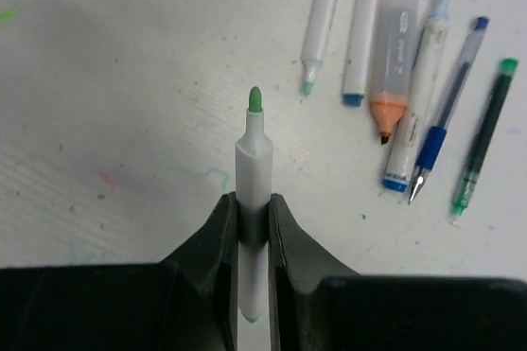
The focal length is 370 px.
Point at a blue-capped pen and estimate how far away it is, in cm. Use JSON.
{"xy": [436, 132], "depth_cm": 24.0}
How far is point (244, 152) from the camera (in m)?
0.13
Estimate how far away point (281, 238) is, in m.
0.10
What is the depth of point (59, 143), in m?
0.19
